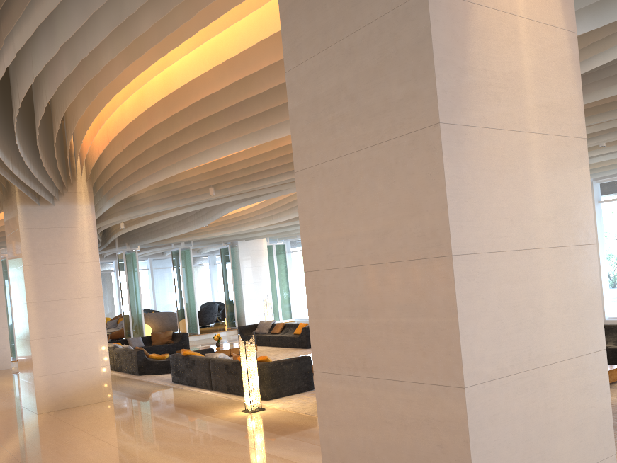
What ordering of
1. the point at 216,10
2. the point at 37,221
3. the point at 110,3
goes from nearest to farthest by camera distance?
the point at 110,3 < the point at 216,10 < the point at 37,221

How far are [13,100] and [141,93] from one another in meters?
1.58

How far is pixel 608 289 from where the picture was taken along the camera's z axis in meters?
14.5

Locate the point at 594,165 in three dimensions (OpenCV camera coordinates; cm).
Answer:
(629, -146, 1359)

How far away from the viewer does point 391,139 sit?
3.23 metres

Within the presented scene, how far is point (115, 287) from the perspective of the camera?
28.9 m

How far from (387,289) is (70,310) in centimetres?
914

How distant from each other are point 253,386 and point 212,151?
3.35 meters

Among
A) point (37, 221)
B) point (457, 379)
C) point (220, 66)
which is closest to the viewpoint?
point (457, 379)

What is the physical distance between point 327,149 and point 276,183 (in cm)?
735

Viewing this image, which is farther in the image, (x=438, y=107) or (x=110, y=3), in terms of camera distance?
(x=110, y=3)

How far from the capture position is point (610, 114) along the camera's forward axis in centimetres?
789

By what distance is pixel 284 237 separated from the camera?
25.4 m

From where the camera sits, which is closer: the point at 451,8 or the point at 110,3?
the point at 451,8

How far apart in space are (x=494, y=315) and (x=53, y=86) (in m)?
4.50

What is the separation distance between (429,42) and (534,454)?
2123 millimetres

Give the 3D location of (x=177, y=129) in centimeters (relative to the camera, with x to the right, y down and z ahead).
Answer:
(-157, -122, 781)

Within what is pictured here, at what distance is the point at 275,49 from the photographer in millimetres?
5892

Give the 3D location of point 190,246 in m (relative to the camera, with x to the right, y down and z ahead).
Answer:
(-4.32, 0.55, 23.38)

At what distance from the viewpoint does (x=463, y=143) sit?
3.04 m

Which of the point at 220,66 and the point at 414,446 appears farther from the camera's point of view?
the point at 220,66

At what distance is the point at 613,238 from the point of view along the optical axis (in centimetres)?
1440

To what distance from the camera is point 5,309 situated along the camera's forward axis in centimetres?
1932
